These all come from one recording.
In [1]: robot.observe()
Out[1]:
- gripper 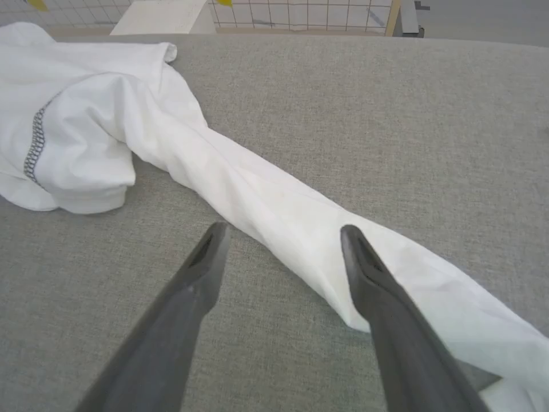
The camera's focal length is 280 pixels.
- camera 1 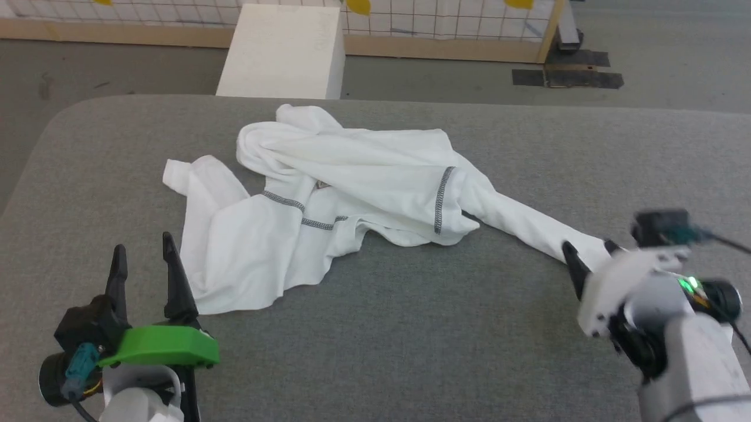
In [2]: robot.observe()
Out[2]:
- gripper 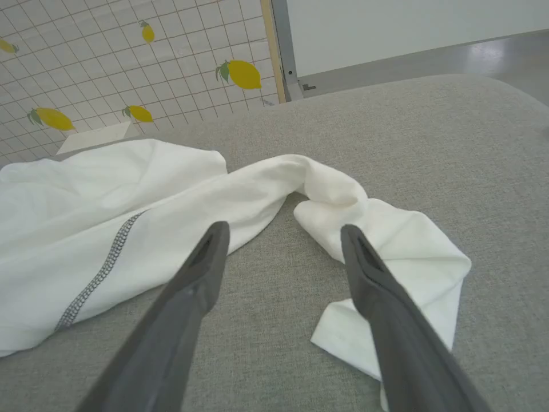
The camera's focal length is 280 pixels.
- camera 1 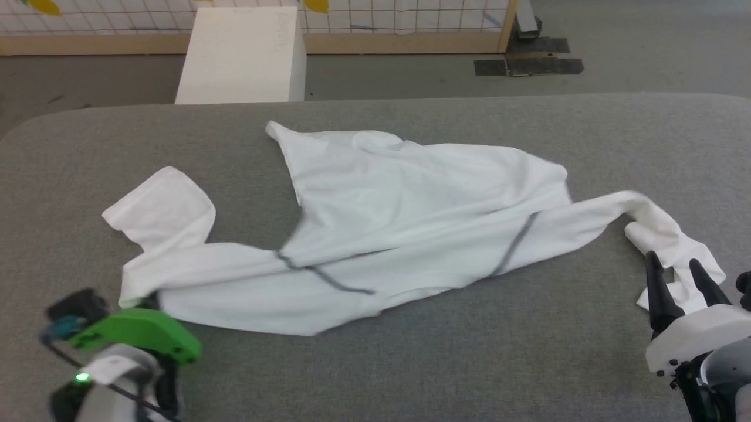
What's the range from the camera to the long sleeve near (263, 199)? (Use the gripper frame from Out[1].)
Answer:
16.3 cm.
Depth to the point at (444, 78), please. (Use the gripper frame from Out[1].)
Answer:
21.9 cm.
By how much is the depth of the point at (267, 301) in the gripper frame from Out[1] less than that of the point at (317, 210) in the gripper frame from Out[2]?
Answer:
5.2 cm.
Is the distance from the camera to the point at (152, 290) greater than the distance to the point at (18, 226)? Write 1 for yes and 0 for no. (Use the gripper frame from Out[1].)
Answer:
0
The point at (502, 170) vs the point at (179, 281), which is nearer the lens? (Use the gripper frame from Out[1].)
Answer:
The point at (179, 281).
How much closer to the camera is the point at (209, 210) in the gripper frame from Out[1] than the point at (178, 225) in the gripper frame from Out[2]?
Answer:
3.3 cm.
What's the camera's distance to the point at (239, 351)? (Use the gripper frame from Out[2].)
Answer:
16.3 cm.
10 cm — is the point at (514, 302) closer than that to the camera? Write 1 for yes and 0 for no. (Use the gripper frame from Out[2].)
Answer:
0
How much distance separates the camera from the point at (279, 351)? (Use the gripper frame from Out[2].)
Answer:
16.1 cm.
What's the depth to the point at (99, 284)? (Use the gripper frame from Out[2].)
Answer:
19.3 cm.
